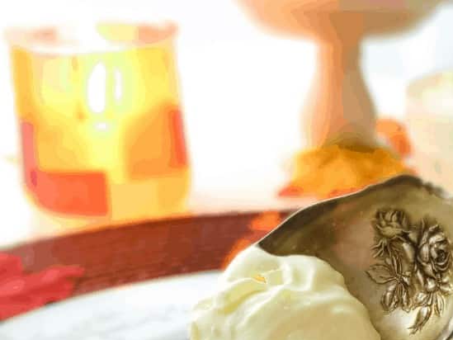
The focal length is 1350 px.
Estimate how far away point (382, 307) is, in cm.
32.0
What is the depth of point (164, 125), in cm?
49.5
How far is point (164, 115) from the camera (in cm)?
49.5
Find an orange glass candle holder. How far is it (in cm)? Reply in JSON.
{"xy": [101, 120], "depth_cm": 48.8}
